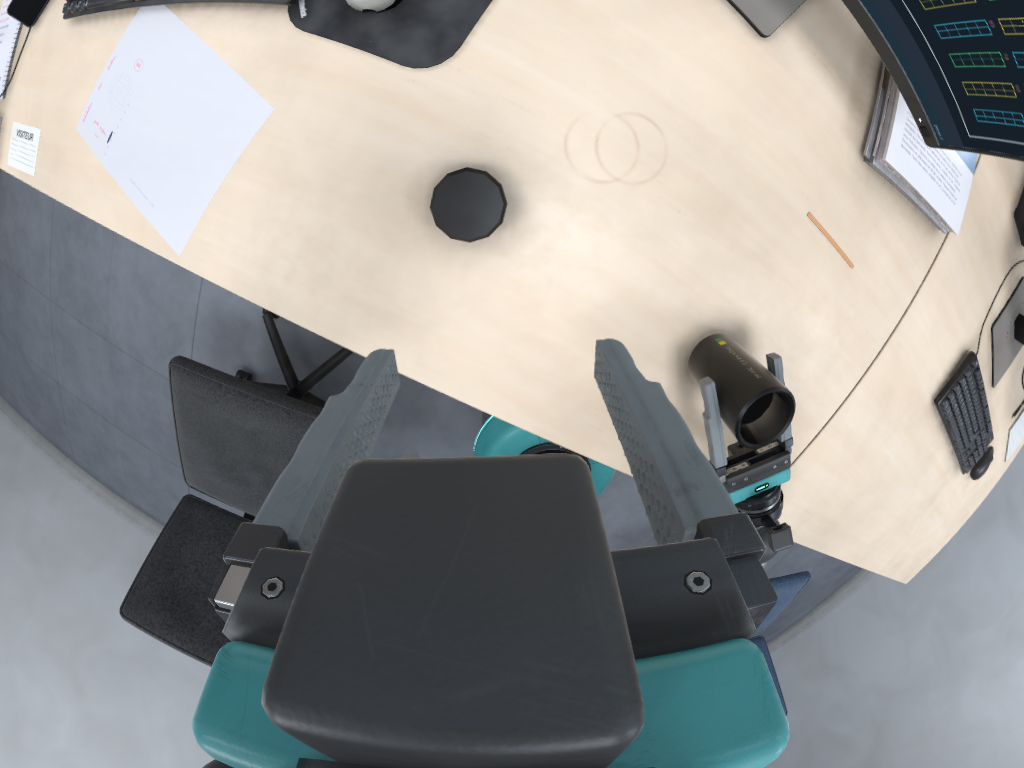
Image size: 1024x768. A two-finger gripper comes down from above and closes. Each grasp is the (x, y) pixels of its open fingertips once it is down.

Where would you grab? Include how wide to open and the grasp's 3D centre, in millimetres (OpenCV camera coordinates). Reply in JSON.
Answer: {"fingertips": [[436, 170], [503, 236]], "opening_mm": 88, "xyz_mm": [-38, -166, 358]}

